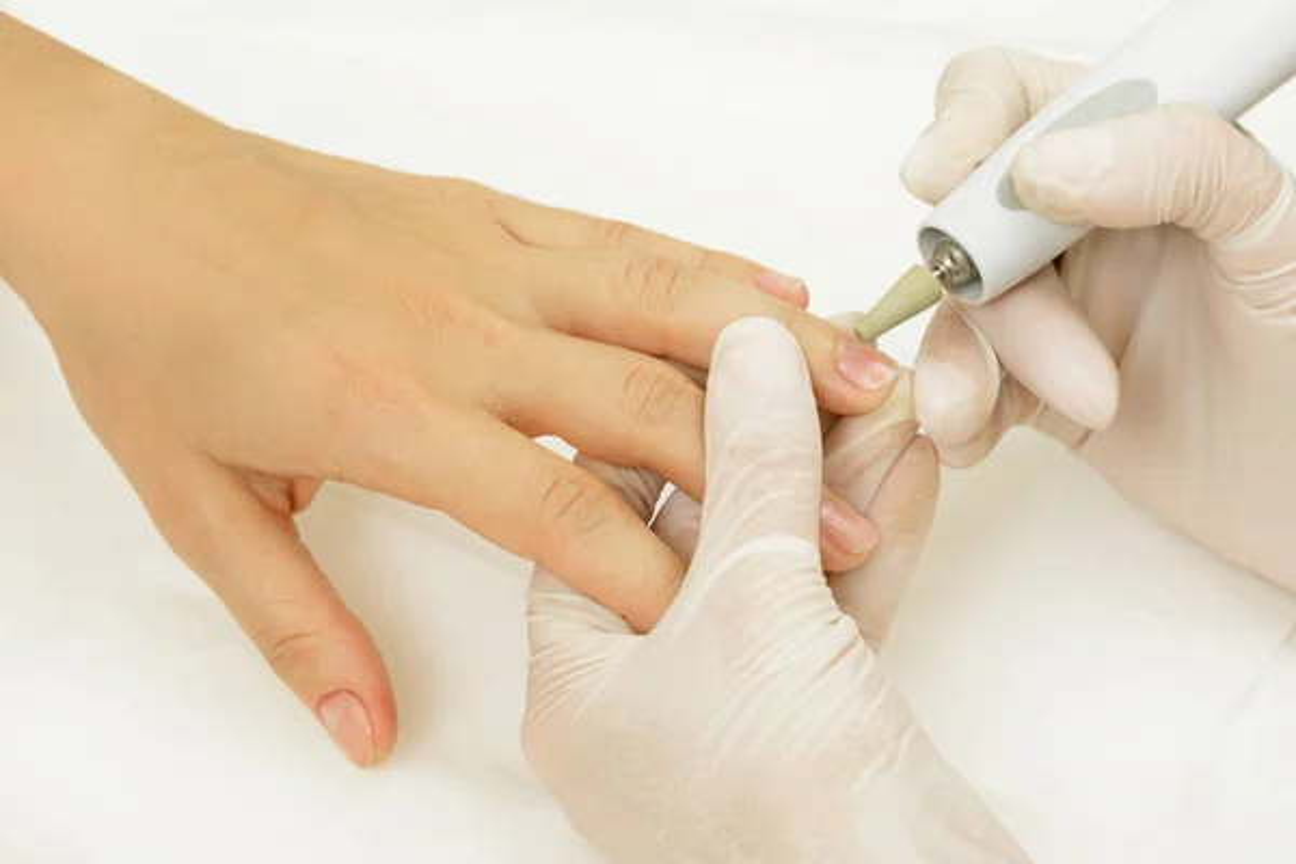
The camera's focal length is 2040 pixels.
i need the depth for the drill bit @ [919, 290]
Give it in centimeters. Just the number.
35.4
